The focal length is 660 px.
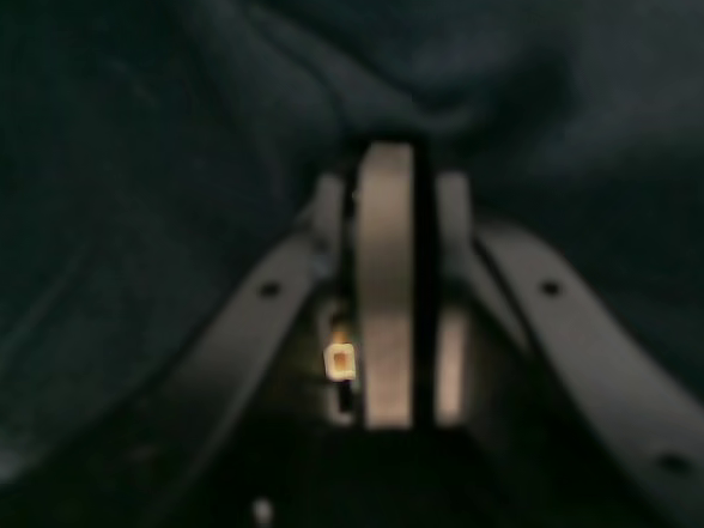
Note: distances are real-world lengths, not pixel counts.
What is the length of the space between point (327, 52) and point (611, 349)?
0.082 metres

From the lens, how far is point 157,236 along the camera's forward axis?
139 millimetres

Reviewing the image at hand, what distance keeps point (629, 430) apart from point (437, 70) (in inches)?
3.25

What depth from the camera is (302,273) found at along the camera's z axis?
9.2 centimetres

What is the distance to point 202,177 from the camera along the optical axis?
0.136m

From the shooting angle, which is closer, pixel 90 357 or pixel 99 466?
pixel 99 466

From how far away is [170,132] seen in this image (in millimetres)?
137

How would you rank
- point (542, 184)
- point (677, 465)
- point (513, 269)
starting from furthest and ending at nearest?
point (542, 184), point (513, 269), point (677, 465)

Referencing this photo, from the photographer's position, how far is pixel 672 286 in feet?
0.410

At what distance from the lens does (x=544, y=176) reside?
0.123 metres

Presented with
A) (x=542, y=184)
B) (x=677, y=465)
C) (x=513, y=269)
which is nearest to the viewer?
(x=677, y=465)

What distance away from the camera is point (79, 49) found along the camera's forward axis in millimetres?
138

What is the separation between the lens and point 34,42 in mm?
140

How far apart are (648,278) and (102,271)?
11.1cm

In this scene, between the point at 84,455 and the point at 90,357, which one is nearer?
the point at 84,455

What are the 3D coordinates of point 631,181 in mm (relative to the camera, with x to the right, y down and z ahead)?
(54, -16, 122)

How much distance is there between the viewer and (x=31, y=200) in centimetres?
14.3

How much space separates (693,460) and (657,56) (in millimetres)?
86

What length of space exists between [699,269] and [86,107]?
0.422 feet

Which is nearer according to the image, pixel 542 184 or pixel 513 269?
pixel 513 269

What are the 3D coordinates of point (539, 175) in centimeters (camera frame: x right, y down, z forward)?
(3.6, -1.7, 12.3)

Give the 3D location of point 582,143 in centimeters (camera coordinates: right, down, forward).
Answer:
(4.4, -2.3, 12.0)
